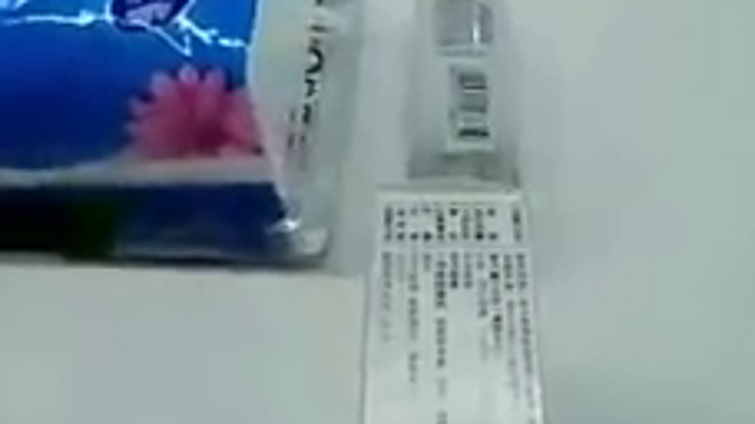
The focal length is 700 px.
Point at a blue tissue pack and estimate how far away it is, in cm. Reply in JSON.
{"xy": [100, 41], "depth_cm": 14.9}
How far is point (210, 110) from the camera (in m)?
0.155
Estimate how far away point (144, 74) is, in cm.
14.9
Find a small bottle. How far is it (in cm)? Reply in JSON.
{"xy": [461, 91], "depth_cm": 18.2}
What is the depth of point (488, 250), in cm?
10.4
